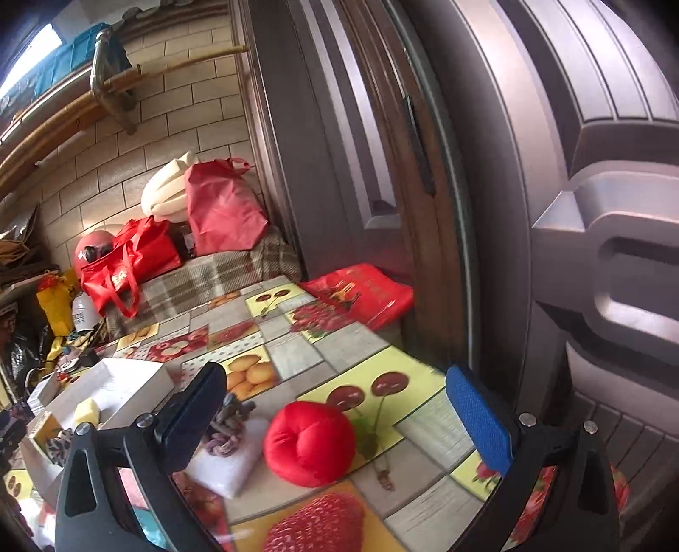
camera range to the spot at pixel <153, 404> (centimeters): 27.6
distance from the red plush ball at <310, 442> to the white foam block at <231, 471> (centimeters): 8.0
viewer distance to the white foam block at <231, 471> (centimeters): 15.7
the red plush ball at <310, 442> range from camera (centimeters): 14.9
